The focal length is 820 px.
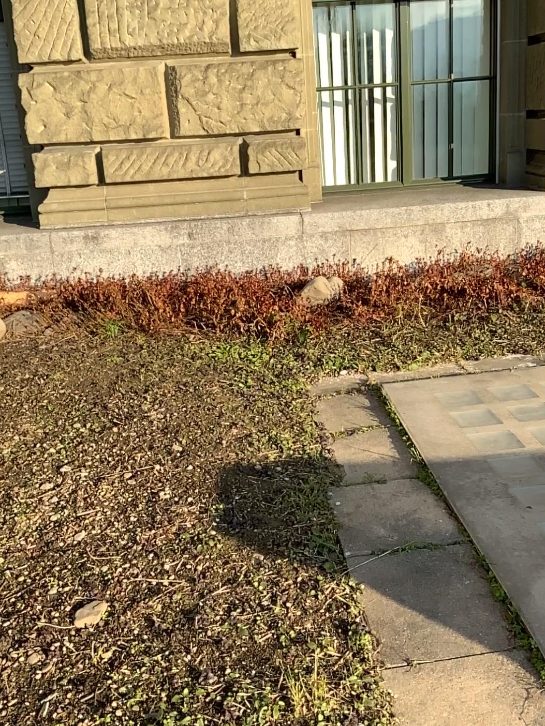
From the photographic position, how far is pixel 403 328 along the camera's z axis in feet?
15.8

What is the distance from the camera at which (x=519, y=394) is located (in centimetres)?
367

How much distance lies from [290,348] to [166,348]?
71cm

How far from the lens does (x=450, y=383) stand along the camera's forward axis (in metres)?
3.93

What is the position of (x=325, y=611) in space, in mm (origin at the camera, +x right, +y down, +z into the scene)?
(148, 688, 2297)

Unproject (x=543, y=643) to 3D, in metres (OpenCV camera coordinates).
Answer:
(0.68, 0.71, 2.08)

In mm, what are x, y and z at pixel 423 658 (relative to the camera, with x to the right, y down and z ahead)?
(381, 749, 2103)

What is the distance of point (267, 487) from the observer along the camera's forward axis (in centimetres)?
305

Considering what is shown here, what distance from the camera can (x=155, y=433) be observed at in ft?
11.7

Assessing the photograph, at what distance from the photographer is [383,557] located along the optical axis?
8.36 ft

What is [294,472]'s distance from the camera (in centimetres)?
317

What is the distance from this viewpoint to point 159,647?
217 cm

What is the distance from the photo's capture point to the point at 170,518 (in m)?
2.84

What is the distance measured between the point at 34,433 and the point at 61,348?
4.06 ft

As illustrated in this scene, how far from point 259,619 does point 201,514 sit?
66cm

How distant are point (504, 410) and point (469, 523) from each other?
960 millimetres
